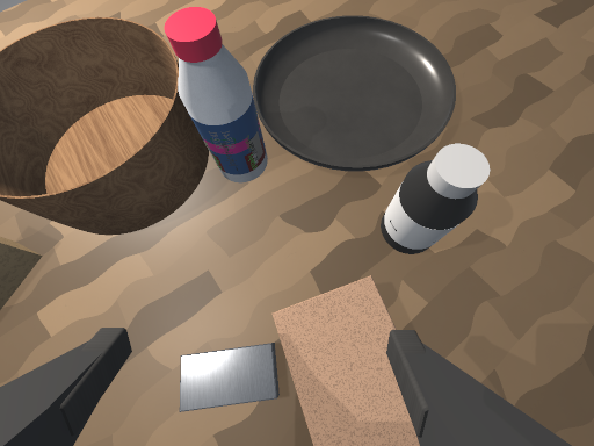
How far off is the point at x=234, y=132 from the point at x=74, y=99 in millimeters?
215 millimetres
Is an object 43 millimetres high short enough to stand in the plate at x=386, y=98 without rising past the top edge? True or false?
false
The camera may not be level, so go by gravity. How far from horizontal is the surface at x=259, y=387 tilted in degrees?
0°
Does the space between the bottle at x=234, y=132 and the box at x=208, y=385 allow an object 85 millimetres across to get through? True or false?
true
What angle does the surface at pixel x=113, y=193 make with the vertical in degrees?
1°
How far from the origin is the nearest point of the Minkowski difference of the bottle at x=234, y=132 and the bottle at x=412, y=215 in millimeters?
123 millimetres
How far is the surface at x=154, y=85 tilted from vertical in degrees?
6°
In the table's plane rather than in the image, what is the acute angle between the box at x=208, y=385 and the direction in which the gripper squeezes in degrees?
8°
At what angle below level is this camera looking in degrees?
68°
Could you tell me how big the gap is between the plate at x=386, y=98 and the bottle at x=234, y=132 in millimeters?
7 millimetres
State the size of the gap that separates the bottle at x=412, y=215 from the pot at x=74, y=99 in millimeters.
173 millimetres
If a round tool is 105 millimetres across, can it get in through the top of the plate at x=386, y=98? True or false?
true
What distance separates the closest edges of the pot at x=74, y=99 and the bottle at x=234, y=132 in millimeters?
6 millimetres
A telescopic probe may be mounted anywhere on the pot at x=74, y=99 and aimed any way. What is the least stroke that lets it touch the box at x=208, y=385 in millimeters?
119 millimetres
